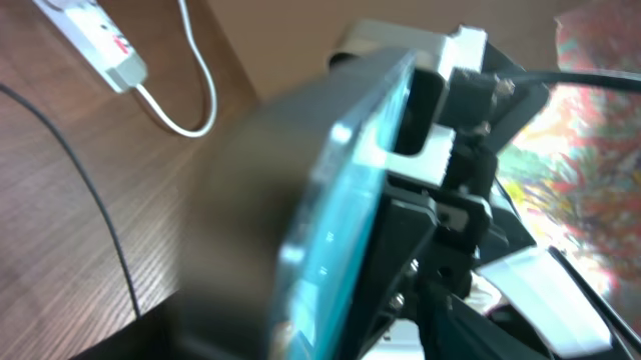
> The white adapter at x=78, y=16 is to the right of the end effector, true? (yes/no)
No.
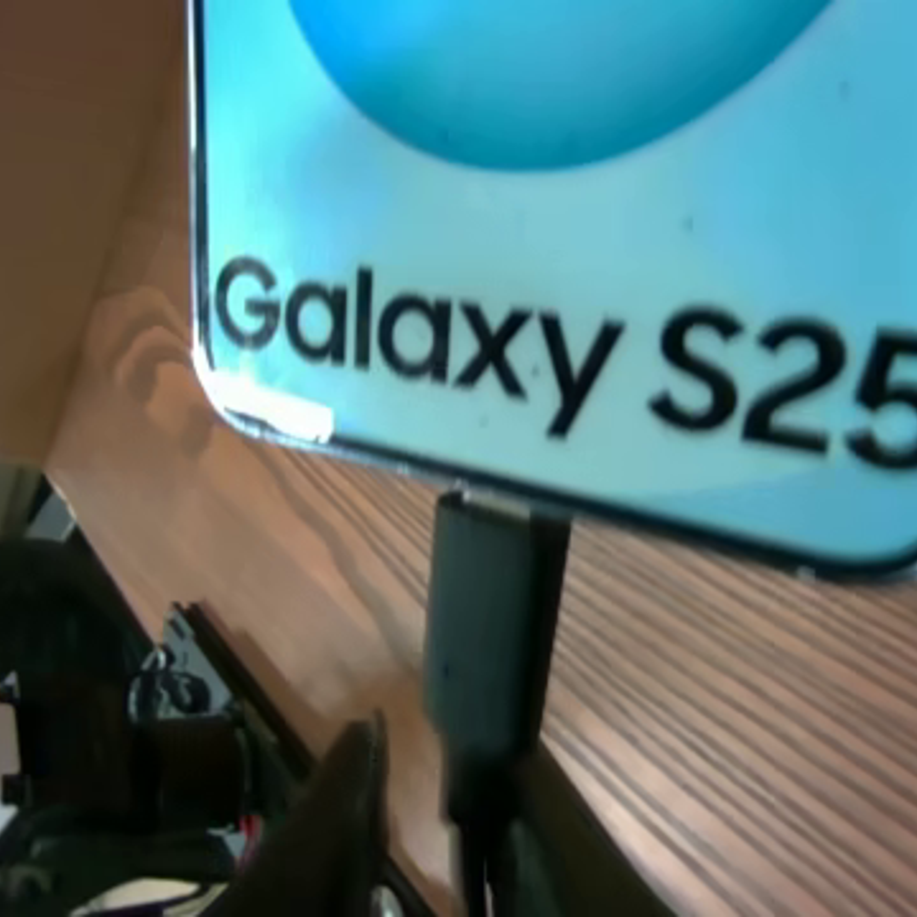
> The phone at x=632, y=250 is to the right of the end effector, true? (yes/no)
Yes.
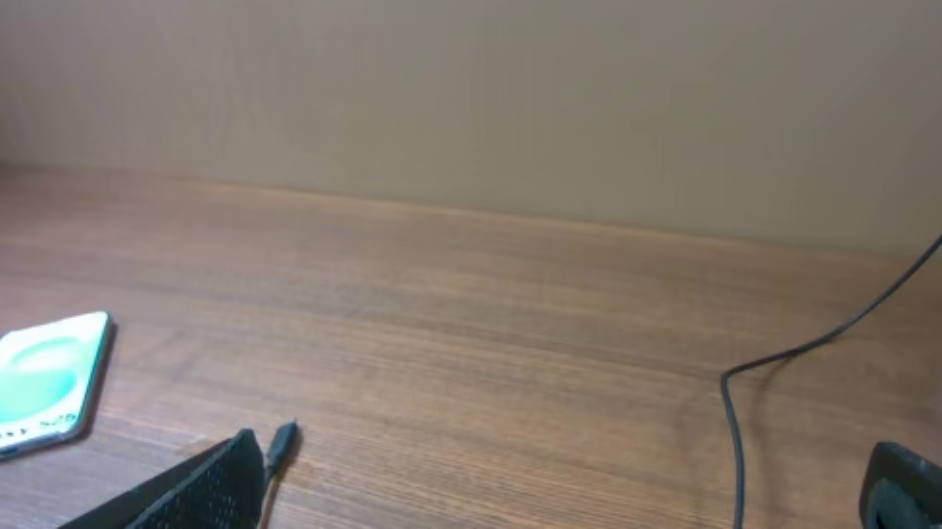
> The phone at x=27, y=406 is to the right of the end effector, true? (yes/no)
No.
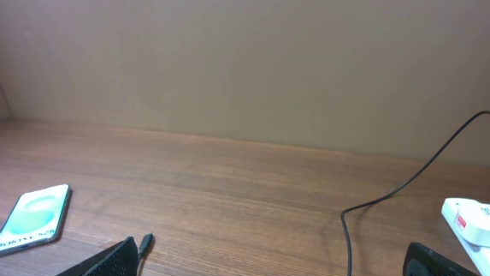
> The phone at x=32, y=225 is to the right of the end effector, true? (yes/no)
No.
